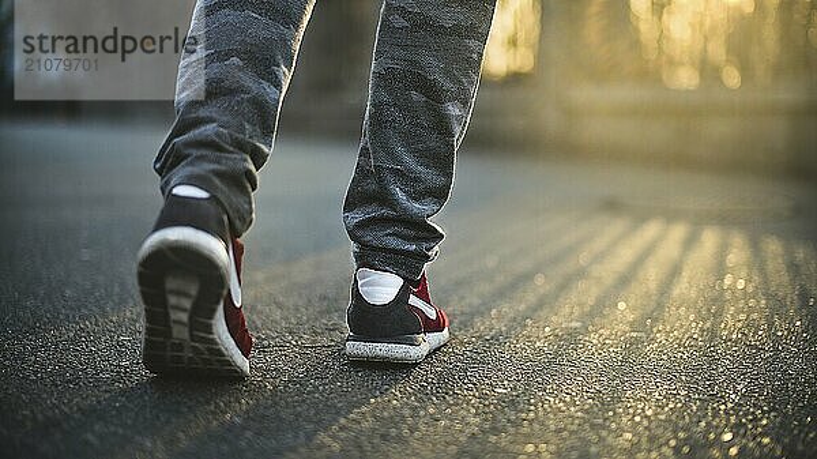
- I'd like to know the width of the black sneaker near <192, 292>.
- 0.1 m
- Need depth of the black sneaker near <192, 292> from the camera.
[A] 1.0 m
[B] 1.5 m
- [B] 1.5 m
